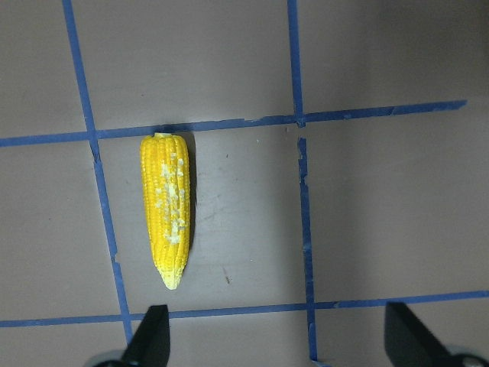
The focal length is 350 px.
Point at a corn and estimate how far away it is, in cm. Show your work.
Position in the image: (165, 176)
Opposite edges: (162, 133), (174, 288)
Size in pixels = sqrt((174 - 162)**2 + (288 - 133)**2) = 155 px
Real size ~ 18.1 cm
Depth = focal length * real size / size in pixels = 350 * 18.1 / 155 = 40.9 cm
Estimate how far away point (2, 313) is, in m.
0.468
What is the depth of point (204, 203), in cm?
42.7
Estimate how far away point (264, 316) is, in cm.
46.4
